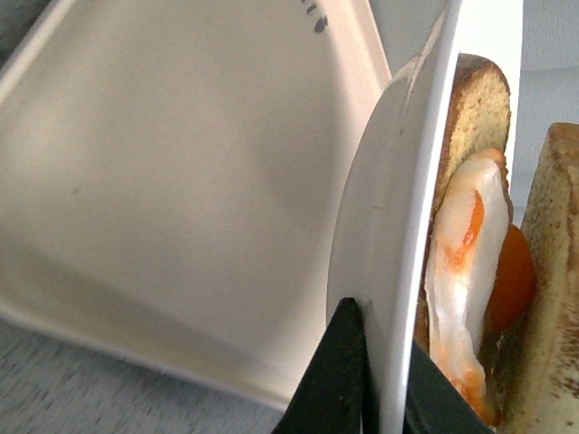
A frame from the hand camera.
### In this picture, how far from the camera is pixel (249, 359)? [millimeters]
About 223 mm.

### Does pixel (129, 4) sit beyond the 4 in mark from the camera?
Yes.

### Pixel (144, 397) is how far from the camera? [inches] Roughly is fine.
About 7 in.

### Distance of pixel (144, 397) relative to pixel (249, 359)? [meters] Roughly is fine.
About 0.06 m.

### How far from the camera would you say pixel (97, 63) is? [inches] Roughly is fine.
About 6 in.

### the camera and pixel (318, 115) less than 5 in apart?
No.

